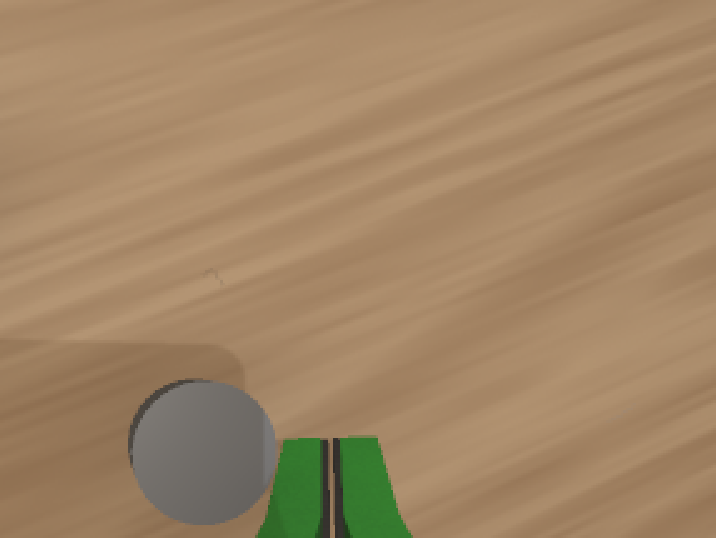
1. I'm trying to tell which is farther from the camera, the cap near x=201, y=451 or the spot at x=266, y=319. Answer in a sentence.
Between the cap near x=201, y=451 and the spot at x=266, y=319, the one lying at greater depth is the spot at x=266, y=319.
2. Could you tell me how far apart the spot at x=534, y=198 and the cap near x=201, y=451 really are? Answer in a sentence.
The actual distance between the spot at x=534, y=198 and the cap near x=201, y=451 is close to 89 mm.
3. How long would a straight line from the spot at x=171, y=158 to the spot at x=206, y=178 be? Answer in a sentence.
The spot at x=171, y=158 and the spot at x=206, y=178 are 7 mm apart.
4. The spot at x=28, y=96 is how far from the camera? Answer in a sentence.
From the lens, the spot at x=28, y=96 is about 161 mm away.
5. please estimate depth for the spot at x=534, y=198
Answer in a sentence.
The spot at x=534, y=198 is at a depth of 188 mm.
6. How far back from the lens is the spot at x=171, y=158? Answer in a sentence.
The distance between the lens and the spot at x=171, y=158 is 167 mm.
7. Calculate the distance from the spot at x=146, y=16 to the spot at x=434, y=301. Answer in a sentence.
The spot at x=146, y=16 and the spot at x=434, y=301 sit about 77 mm from each other.
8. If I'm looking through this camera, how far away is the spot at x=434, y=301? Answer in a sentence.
The image puts the spot at x=434, y=301 at a depth of 180 mm.
